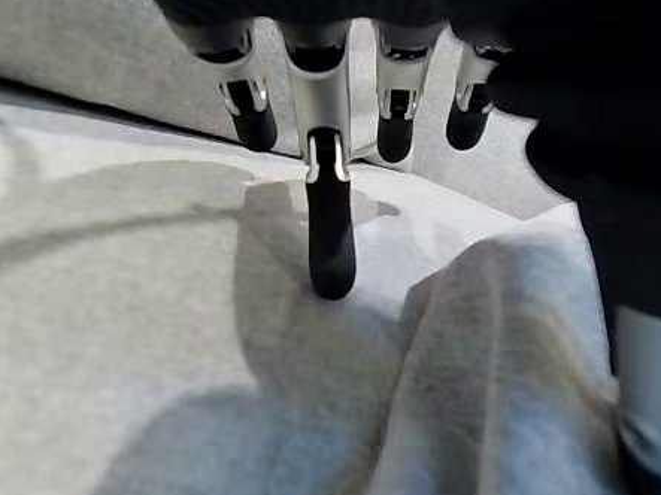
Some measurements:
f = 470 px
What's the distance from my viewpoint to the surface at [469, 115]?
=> 17.3 cm from the camera.
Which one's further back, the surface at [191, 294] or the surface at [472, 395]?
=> The surface at [191, 294].
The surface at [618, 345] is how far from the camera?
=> About 6.9 cm.
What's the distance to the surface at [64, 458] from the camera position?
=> I'd estimate 7.3 cm.
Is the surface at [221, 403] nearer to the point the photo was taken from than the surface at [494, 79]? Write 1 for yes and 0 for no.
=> 0
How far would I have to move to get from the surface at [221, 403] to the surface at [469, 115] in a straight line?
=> I'd say 13.6 cm.
